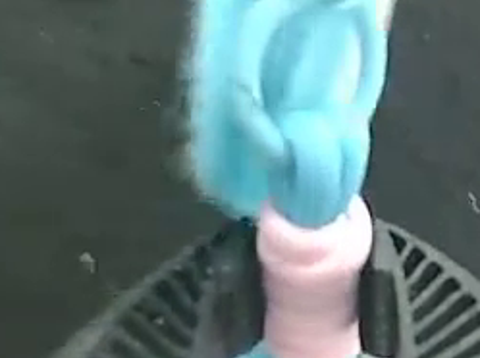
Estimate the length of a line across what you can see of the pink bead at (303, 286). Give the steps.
Actual size ≈ 1.3 cm
Endpoints: (265, 290), (357, 282)
Apparent size = √((357 - 265)² + (290 - 282)²) = 92 px
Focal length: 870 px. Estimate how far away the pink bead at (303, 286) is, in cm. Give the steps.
Depth = focal length × actual size / apparent size = 870 × 1.3 / 92 = 12.3 cm
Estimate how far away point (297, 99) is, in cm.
11.7
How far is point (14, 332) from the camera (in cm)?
23.2
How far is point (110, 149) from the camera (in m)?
0.268
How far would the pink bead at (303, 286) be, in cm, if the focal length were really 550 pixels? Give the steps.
Depth = focal length × actual size / apparent size = 550 × 1.3 / 92 = 7.8 cm
